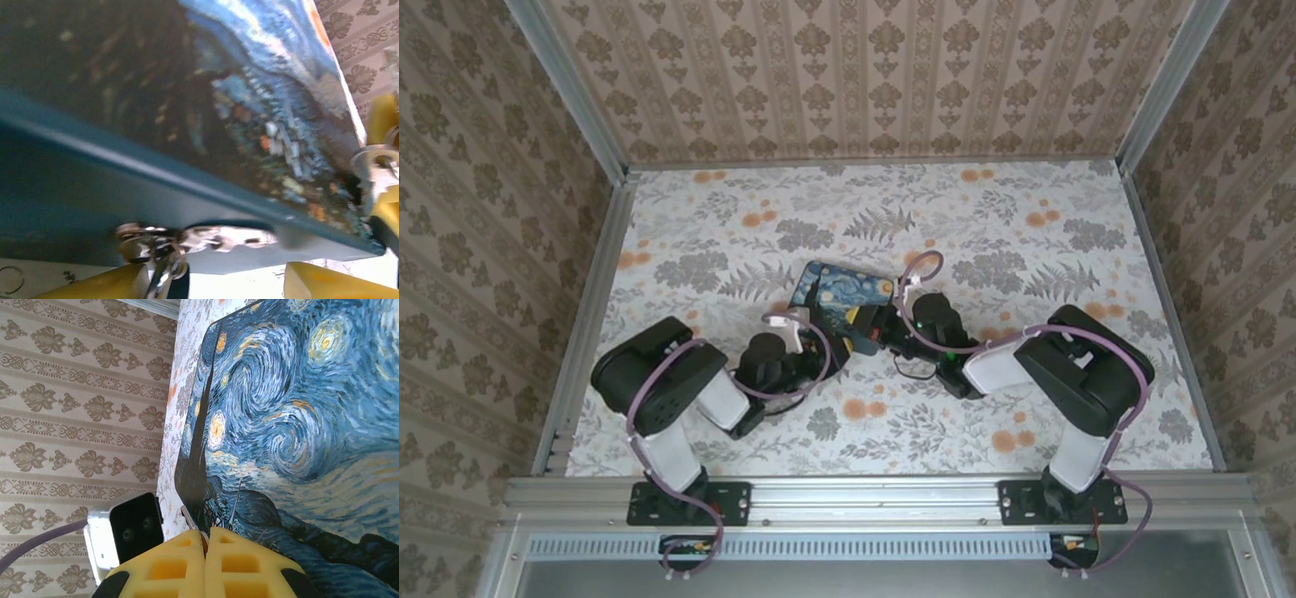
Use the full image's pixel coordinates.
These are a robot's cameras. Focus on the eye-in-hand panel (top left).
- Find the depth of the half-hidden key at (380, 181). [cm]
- Around 7.9 cm
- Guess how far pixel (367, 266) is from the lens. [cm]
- Around 32.1 cm
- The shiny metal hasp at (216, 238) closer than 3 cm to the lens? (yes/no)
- No
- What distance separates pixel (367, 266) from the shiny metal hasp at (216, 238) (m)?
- Around 0.328 m
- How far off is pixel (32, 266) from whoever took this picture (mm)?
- Around 89 mm
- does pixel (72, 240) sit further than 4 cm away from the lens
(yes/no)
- Yes
